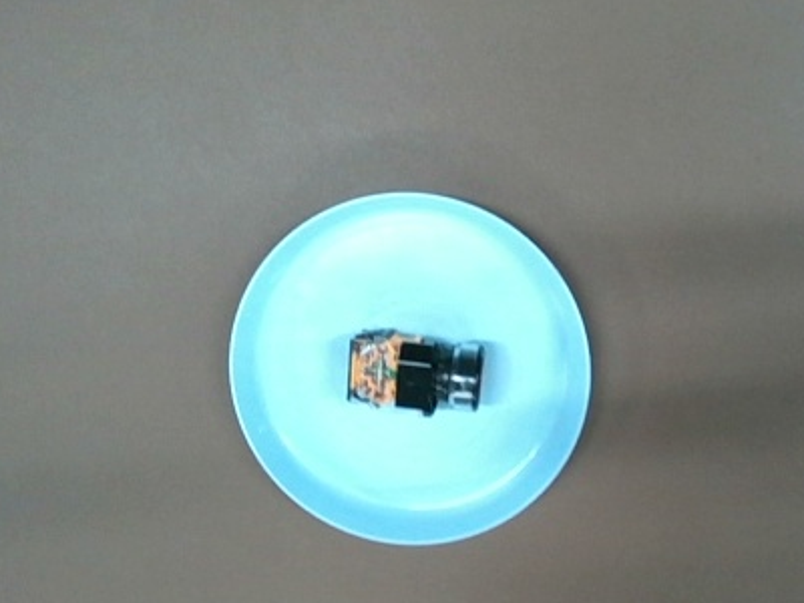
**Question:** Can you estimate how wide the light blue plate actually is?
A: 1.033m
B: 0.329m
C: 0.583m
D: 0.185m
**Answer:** D

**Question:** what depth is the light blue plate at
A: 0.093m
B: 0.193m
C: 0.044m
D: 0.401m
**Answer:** D

